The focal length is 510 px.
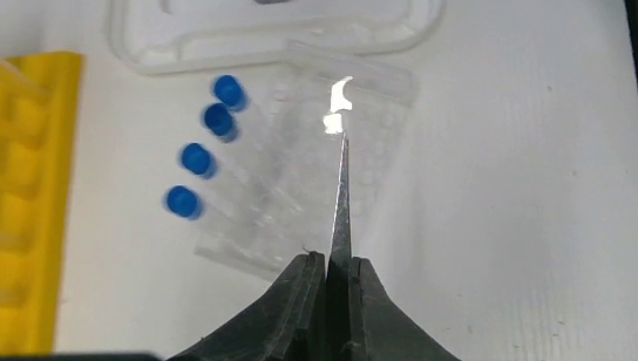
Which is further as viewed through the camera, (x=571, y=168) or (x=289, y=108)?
(x=289, y=108)

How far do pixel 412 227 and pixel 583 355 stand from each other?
11.2 cm

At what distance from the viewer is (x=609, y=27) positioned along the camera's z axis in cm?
30.2

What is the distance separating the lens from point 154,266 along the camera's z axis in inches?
12.03

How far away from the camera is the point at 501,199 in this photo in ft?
0.923

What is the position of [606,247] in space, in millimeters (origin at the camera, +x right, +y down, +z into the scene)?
(156, 36, 264)

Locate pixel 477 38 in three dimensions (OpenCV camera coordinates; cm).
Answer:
(9.9, -8.8, 31.5)

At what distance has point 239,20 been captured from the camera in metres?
0.343

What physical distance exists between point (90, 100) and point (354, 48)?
0.177m

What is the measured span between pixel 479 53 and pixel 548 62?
42 millimetres

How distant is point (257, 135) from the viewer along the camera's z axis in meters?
0.320

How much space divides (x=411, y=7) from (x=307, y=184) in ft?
0.425

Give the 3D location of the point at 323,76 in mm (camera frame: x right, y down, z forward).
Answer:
(3, -65, 324)

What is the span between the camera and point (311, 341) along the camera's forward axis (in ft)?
0.291

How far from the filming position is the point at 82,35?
36.7 centimetres

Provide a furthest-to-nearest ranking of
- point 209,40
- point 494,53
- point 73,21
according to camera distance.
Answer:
point 73,21 → point 209,40 → point 494,53

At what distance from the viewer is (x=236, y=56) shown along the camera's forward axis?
0.332 meters

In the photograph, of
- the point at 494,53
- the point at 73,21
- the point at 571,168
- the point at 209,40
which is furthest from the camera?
the point at 73,21

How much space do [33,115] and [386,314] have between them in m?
0.315

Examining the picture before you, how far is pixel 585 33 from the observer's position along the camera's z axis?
0.996 feet

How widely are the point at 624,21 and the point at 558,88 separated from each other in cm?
6.1

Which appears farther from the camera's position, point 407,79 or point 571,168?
point 407,79

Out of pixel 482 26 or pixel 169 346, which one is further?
pixel 482 26
